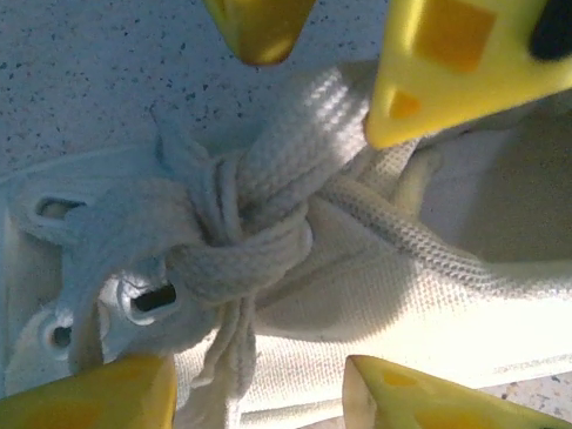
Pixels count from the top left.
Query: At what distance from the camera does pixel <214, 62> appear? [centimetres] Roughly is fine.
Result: 20 centimetres
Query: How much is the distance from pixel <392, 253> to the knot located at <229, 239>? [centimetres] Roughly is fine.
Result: 3 centimetres
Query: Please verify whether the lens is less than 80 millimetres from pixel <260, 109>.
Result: no
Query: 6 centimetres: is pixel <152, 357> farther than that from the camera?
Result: yes
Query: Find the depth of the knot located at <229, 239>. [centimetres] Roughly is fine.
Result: 8 centimetres
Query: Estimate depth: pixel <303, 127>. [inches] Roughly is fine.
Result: 3 inches
